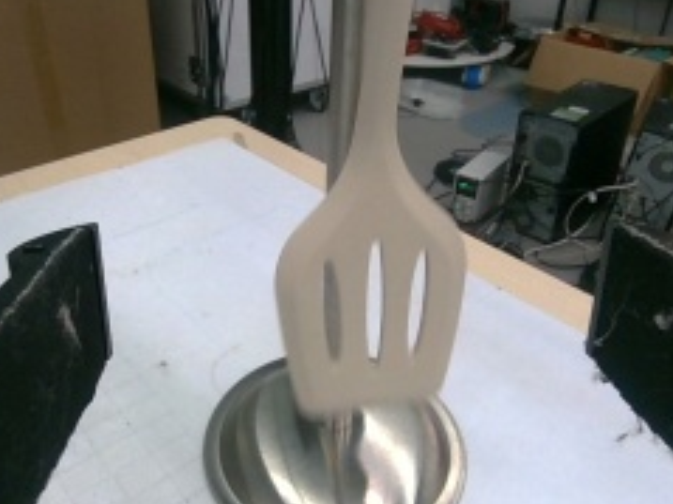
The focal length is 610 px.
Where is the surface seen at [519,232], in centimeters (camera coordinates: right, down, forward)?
(51.1, -5.7, 177.4)

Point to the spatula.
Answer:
(373,291)

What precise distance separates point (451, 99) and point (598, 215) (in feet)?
3.589

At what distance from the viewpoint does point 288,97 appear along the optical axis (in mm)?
1554

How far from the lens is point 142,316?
441mm

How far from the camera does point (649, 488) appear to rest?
13.45 inches

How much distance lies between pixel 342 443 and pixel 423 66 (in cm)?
258.4

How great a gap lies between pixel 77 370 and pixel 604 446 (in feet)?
1.146

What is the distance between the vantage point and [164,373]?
395 mm

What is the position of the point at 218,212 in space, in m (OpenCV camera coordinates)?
(-0.113, -0.038, 0.575)

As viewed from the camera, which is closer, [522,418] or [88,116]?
[522,418]

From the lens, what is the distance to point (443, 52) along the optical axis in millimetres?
2786

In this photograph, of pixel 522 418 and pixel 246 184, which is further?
pixel 246 184

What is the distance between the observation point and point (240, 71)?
188.4 centimetres

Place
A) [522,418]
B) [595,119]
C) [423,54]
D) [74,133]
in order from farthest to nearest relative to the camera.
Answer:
[423,54] → [74,133] → [595,119] → [522,418]

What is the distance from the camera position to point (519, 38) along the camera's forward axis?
3021 mm

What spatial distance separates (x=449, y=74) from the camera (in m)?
2.870

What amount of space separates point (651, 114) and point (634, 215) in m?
0.272
